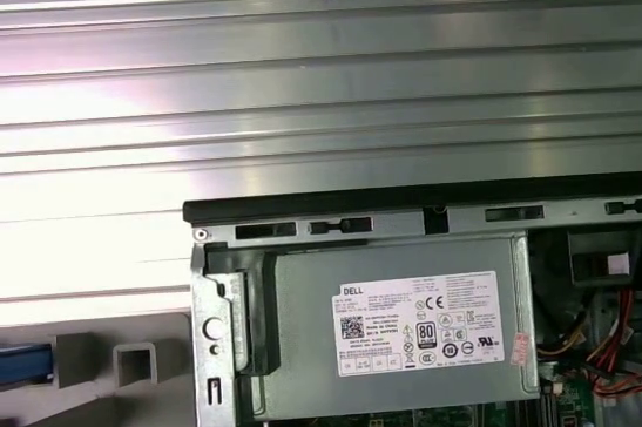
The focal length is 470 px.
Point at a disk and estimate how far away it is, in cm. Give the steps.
Position in the image: (24, 364)
Opposite edges: (23, 345), (28, 383)
Apparent size = sqrt((28 - 23)^2 + (383 - 345)^2) = 38 px
Physical size: about 2.6 cm
Distance = focal length * physical size / apparent size = 470 * 2.6 / 38 = 32.2 cm
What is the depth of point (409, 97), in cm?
38.3
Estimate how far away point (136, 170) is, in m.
0.375
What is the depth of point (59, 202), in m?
0.373
